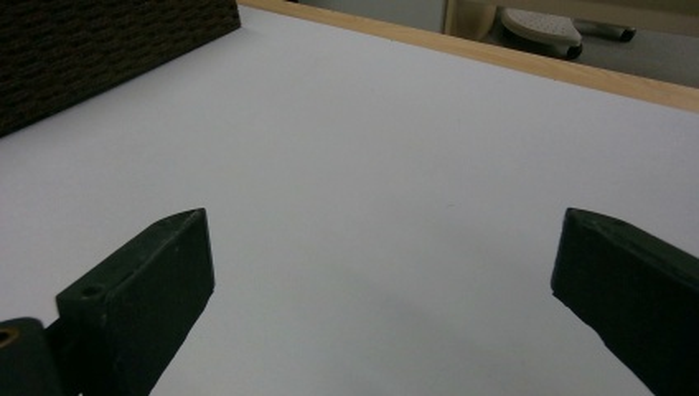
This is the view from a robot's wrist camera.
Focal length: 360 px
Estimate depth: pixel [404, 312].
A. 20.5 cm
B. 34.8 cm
A. 20.5 cm
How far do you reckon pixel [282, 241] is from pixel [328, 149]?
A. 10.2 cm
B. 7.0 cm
A. 10.2 cm
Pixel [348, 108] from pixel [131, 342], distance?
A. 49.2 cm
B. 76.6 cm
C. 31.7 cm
C. 31.7 cm
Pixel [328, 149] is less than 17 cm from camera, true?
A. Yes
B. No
B. No
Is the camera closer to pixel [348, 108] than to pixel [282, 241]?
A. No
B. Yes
A. No
